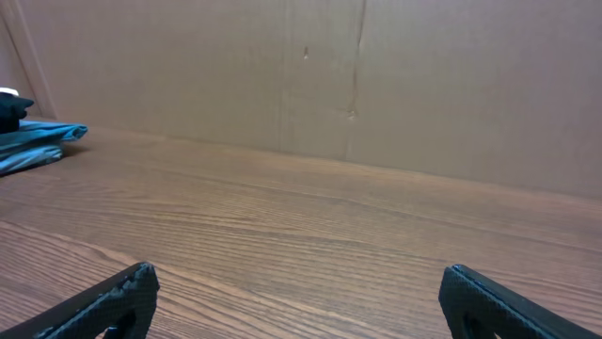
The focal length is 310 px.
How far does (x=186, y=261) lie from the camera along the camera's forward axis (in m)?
0.361

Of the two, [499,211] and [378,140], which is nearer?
[499,211]

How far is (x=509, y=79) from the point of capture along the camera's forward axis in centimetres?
49.9

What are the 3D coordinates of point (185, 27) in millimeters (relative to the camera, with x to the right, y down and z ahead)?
(-233, -290, 627)

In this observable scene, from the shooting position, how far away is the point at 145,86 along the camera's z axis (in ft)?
2.346

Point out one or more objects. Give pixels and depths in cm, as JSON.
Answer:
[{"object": "cardboard wall", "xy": [377, 85], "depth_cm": 56.4}]

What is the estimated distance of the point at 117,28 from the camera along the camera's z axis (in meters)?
0.676

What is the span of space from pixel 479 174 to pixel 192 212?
51.5 centimetres

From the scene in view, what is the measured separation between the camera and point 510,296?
6.9cm

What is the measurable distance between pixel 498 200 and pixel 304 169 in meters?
0.341

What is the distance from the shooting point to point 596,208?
1.624 feet

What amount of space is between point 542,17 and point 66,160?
876mm

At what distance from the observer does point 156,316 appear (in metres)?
0.291

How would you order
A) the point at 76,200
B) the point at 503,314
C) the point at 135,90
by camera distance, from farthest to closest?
the point at 135,90, the point at 76,200, the point at 503,314

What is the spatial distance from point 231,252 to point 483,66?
0.492 m

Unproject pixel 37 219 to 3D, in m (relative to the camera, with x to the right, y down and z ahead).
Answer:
(-0.369, 0.073, 0.427)

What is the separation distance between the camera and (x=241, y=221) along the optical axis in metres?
0.438

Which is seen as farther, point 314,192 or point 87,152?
point 87,152
